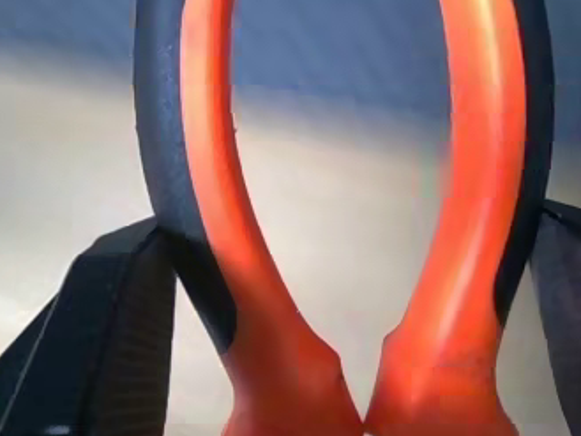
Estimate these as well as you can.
The camera depth at pixel <131, 345> is 7.7cm.
Between pixel <488, 233> and the pliers at <472, 170>, the distance is 0.8cm.
Looking at pixel <299, 348> and pixel <331, 29>, what sits nearer the lens is pixel <299, 348>.
